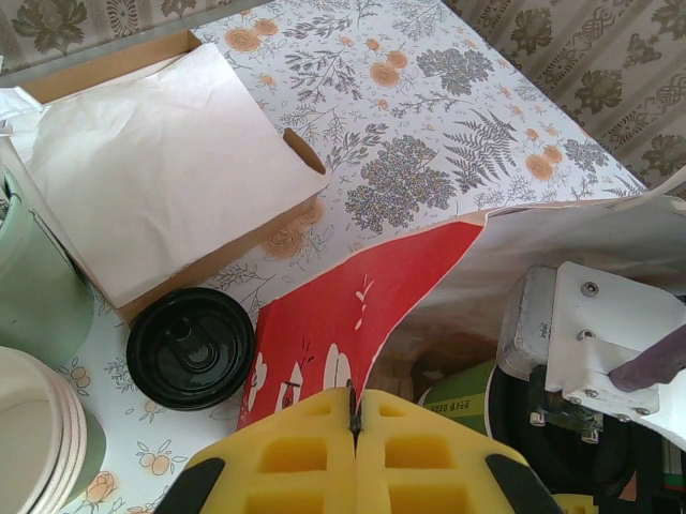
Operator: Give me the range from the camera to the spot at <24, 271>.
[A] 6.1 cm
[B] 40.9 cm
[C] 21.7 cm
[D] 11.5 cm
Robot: C
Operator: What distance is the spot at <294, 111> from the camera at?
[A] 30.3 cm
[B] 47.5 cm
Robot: B
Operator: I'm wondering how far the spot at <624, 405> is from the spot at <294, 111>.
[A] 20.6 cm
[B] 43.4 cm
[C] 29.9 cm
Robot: B
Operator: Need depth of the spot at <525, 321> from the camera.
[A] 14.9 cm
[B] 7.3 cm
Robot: A
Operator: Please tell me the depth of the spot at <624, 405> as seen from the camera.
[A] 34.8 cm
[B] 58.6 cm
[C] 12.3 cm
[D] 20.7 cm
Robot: C
